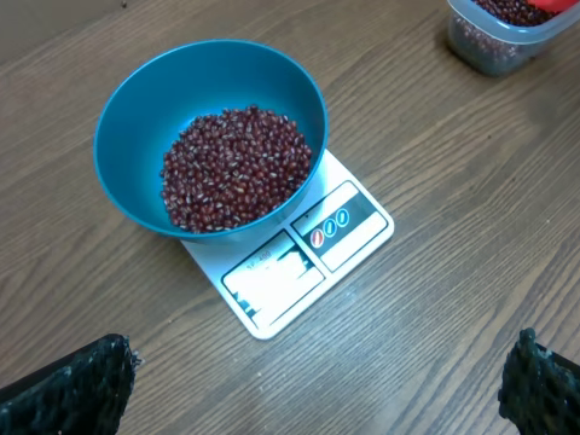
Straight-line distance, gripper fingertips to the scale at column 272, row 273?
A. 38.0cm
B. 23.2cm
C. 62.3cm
B

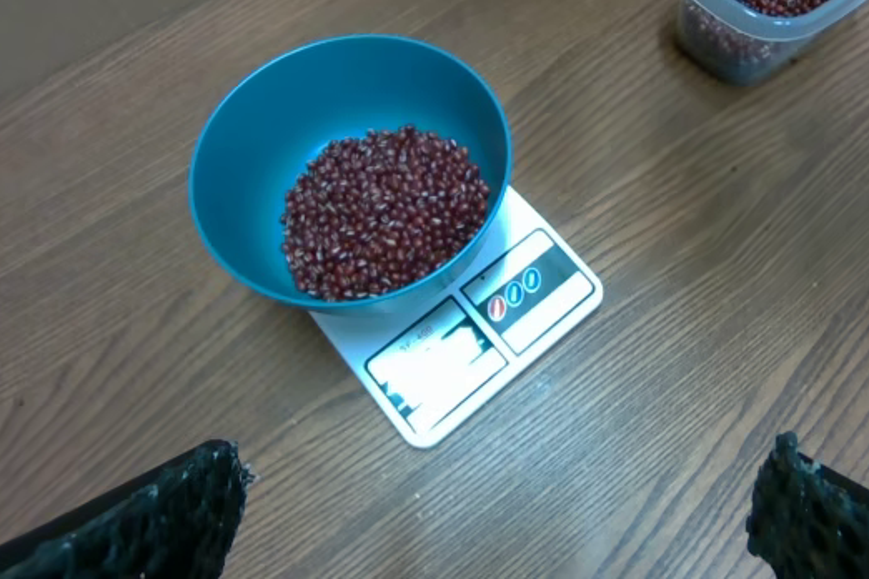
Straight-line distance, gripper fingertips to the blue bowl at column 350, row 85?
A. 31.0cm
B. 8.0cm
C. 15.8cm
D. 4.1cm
A

